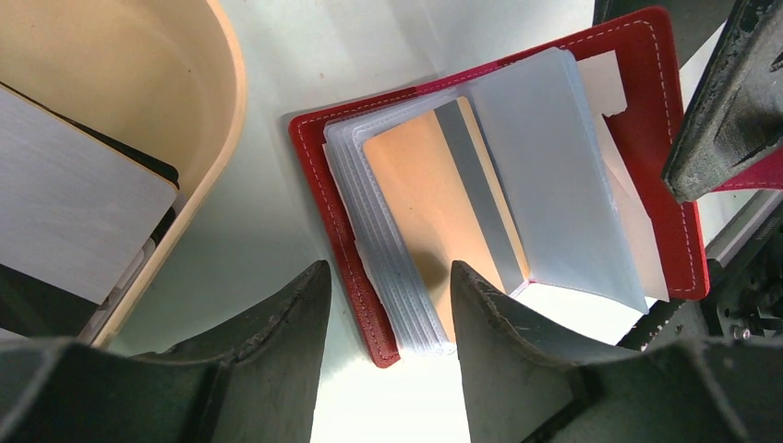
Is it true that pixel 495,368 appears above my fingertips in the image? no
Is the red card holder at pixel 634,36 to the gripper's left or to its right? right
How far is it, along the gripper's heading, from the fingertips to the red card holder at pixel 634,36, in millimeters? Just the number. 43
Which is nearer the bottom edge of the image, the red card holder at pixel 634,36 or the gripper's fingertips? the gripper's fingertips
